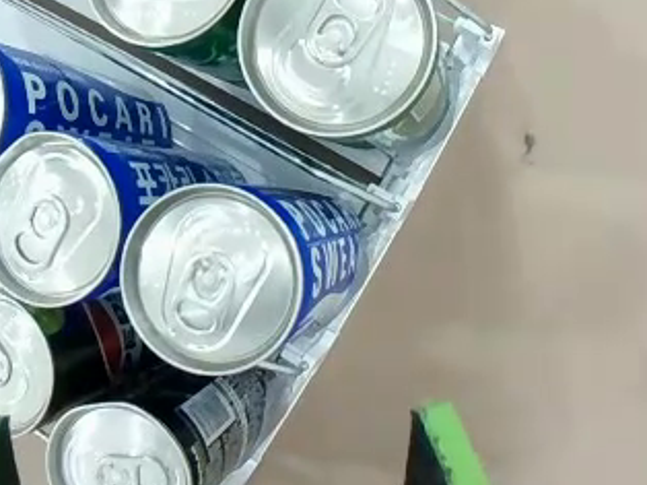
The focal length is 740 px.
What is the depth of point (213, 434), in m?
0.239
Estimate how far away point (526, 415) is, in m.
0.301
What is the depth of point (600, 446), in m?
0.289
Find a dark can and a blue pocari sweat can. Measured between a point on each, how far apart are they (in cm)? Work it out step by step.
Dark can: at (134, 465), depth ≈ 22.4 cm
Blue pocari sweat can: at (231, 269), depth ≈ 19.7 cm
Offset across the image ≈ 7.2 cm
Depth offset = 22.4 - 19.7 = 2.7 cm
Total distance = sqrt(offset across the image^2 + depth offset^2) = sqrt(7.2^2 + 2.7^2) = 7.7 cm
